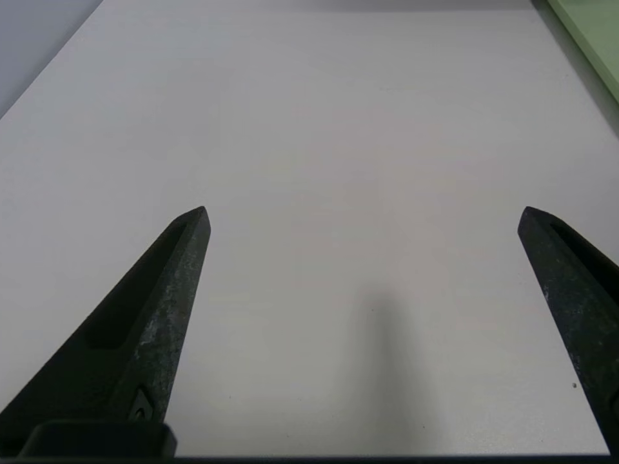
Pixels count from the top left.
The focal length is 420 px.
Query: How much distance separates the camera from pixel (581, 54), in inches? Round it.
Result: 12 inches
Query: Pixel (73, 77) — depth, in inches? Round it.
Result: 13 inches
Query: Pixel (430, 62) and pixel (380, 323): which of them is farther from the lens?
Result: pixel (430, 62)
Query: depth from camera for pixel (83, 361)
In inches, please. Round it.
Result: 3 inches
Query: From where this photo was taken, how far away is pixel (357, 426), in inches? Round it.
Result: 7 inches
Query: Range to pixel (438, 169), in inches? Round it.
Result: 10 inches
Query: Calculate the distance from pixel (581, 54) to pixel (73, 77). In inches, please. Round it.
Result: 16 inches
